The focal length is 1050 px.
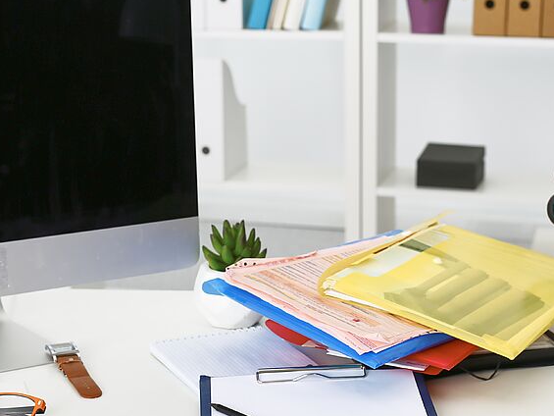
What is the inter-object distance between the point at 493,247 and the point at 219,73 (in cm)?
149

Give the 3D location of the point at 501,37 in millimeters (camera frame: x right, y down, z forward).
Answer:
(555, -420, 2600)

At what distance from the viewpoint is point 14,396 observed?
3.74 feet

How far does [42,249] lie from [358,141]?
5.15 ft

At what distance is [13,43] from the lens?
3.83 feet

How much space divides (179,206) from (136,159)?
82 mm

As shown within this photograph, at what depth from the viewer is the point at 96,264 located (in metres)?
1.26

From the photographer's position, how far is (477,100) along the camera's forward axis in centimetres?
346

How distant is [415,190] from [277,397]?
170cm

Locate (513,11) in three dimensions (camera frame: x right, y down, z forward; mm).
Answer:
(579, -482, 2578)

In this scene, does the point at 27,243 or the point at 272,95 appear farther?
the point at 272,95

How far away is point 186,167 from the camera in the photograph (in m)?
1.29

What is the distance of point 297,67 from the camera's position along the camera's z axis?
3569 mm

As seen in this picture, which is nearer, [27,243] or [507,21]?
[27,243]

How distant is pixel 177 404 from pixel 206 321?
25 cm

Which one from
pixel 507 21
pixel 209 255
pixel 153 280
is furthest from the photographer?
pixel 153 280

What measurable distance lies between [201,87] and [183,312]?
1461 millimetres

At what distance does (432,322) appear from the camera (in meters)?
1.15

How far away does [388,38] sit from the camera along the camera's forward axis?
2.64 metres

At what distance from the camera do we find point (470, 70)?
3438mm

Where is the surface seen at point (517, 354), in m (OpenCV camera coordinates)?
(0.25, 0.15, 1.11)

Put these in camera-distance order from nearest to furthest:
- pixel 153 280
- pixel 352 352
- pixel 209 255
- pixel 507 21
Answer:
1. pixel 352 352
2. pixel 209 255
3. pixel 507 21
4. pixel 153 280
